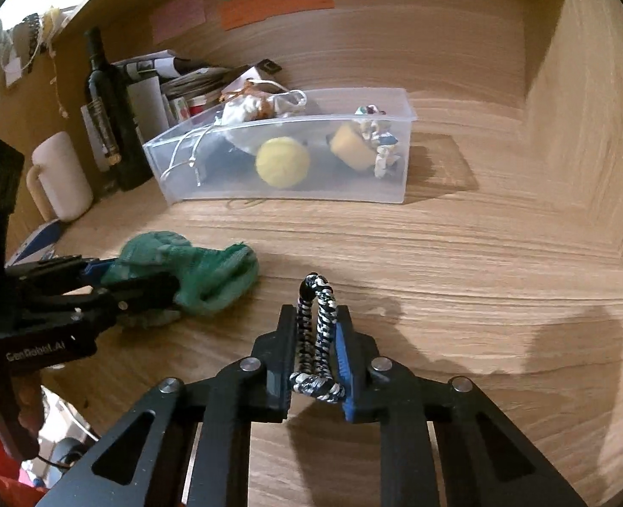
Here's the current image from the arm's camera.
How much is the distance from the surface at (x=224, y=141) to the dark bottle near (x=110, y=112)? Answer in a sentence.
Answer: That's roughly 10.1 inches.
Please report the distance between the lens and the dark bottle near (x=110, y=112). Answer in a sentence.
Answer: It's roughly 10.2 inches from the lens.
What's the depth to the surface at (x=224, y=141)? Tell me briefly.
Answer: About 7.8 inches.
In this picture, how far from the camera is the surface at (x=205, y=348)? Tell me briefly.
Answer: Maybe 5.0 inches.
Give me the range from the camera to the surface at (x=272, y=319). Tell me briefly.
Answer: 5.4 inches, roughly.
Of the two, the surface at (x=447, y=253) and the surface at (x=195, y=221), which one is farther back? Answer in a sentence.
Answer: That would be the surface at (x=195, y=221).
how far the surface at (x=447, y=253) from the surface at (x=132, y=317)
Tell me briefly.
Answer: ~7.8 inches
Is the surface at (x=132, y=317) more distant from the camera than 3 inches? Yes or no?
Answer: Yes
